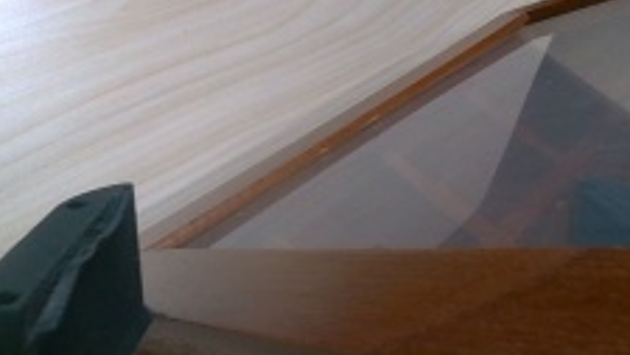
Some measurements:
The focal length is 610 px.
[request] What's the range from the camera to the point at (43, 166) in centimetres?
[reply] 24.7 cm.
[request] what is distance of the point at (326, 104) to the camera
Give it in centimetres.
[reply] 32.1 cm.
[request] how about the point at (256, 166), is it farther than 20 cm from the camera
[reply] Yes.
